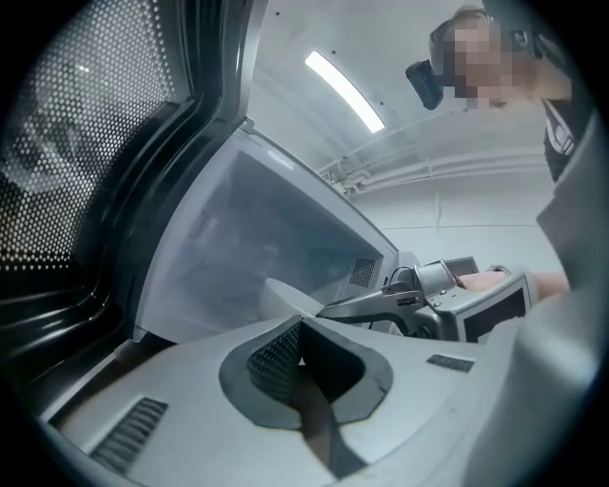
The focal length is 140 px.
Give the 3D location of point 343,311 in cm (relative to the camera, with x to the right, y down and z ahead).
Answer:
(3.8, 6.6, 13.1)

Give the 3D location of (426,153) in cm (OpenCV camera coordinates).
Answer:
(209.1, -156.0, 178.0)

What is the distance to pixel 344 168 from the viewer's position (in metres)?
2.78

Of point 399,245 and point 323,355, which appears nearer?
point 323,355

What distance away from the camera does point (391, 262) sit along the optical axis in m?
0.26

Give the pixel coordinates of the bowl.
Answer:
(284,299)

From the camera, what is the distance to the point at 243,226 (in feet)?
1.24

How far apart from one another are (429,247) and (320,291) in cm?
199.9

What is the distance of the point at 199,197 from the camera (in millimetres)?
110

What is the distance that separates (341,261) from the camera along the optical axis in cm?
33.2

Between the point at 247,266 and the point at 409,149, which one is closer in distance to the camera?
the point at 247,266

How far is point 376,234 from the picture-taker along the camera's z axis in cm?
23.2

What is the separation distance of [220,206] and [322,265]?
287mm

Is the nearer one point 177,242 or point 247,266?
point 177,242

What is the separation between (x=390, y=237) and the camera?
2.06 metres

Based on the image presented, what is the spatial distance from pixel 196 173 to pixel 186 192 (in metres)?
0.02

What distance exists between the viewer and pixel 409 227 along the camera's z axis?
1882 mm

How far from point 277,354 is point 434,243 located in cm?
223.5
